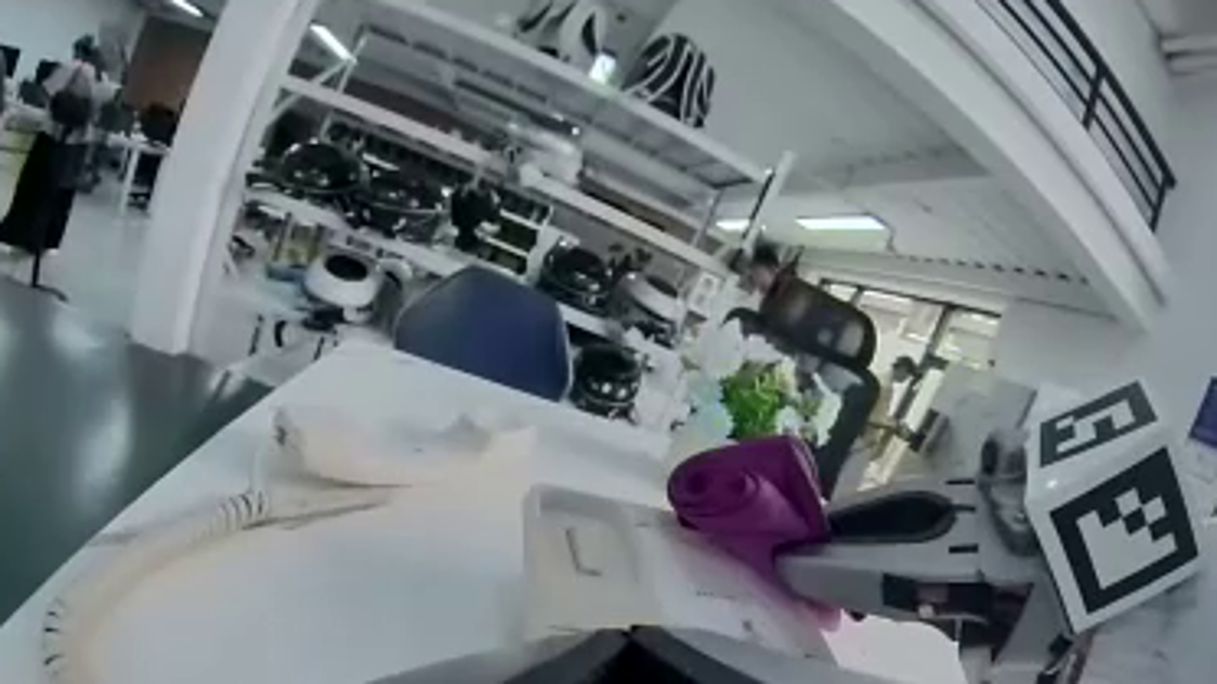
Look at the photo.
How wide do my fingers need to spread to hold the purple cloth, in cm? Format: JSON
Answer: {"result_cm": 6.8}
